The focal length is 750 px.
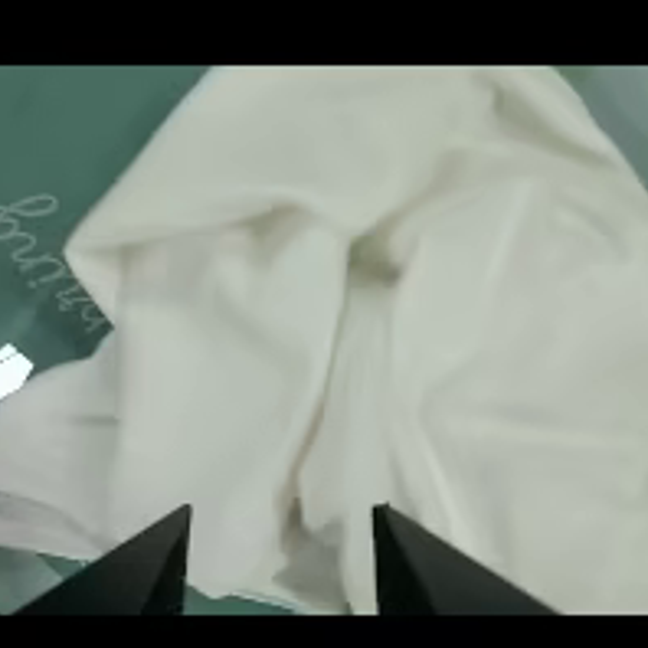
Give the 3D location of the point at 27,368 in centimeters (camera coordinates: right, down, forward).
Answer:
(-15.1, 2.2, 37.3)

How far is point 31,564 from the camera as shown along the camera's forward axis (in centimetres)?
38.4

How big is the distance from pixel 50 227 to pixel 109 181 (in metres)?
0.04

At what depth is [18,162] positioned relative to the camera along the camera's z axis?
35.3 centimetres

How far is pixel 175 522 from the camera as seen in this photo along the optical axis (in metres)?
0.18

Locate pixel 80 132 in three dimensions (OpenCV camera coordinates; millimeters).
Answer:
(-111, -87, 342)

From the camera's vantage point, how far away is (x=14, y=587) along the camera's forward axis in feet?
1.28

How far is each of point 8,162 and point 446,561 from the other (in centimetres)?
29.4

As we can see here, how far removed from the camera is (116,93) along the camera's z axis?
1.096ft

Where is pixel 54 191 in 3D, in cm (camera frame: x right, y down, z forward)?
(-12.7, -6.2, 35.1)

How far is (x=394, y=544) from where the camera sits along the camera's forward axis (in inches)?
6.72

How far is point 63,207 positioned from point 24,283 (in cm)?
4.5

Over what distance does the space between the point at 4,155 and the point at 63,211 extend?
39 mm

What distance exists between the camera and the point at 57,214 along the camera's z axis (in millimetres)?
352

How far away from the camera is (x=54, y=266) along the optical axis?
35.8 cm

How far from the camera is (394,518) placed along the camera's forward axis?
18.3 centimetres

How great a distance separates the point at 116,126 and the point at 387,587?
24.5 centimetres

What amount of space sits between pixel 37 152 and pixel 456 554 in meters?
0.28
